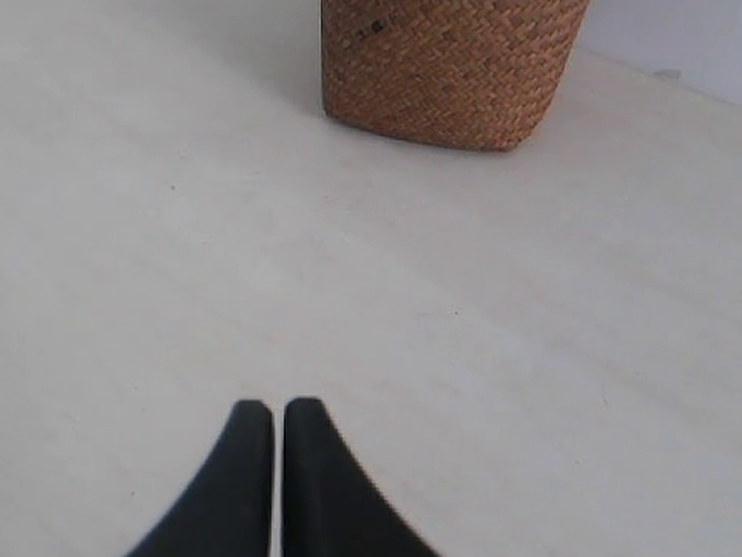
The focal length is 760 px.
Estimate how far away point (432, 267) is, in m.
0.49
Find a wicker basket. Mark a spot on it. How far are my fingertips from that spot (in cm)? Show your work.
Where the fingertips would meet: at (281, 451), depth ~ 12.0 cm
Wicker basket: at (458, 17), depth ~ 49.1 cm
Forward = object depth - fingertip depth = 49.1 - 12.0 = 37.1 cm
Right of the fingertips ~ 11.2 cm
Down from the fingertips ~ -18.1 cm
Straight-line distance = sqrt(forward**2 + right**2 + down**2) = sqrt(37.1**2 + 11.2**2 + (-18.1)**2) = 42.8 cm
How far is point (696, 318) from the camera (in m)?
0.46
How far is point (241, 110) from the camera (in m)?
0.62
